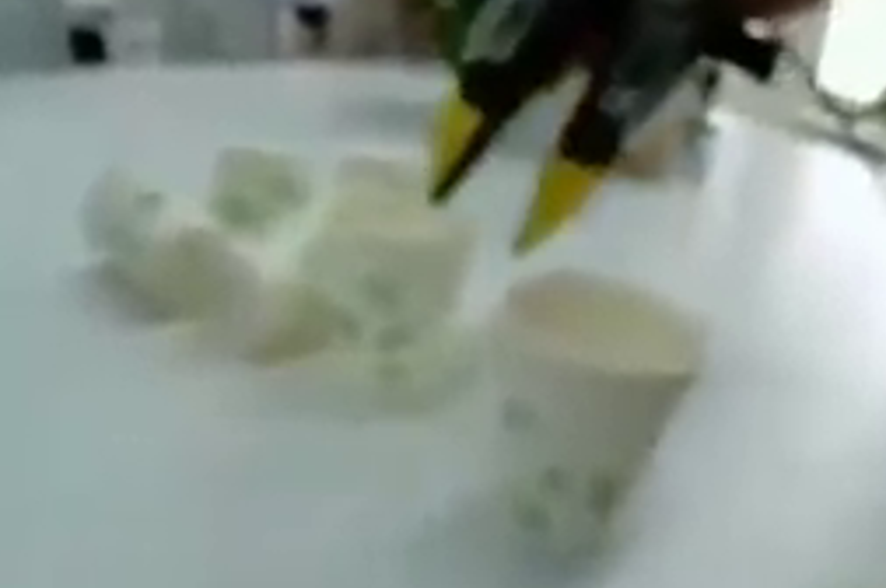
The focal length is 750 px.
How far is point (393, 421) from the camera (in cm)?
33.2
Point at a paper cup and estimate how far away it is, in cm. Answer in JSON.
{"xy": [621, 334], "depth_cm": 26.5}
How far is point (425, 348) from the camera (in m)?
0.339
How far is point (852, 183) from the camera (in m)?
1.242
